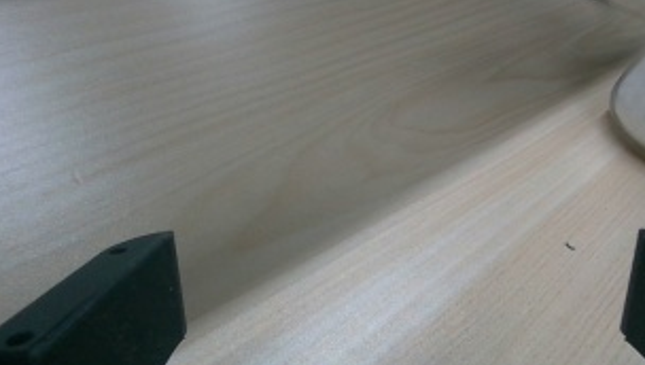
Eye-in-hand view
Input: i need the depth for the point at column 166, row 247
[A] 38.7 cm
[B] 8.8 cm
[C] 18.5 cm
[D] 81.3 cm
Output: B
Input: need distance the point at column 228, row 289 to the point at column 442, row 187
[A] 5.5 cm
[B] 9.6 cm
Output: B
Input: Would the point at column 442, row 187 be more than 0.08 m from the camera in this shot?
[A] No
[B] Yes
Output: B
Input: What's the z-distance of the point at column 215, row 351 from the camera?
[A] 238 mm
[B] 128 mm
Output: B
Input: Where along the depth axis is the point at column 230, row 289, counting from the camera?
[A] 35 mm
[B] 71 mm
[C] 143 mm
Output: C
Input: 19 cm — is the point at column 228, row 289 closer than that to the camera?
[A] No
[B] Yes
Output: B
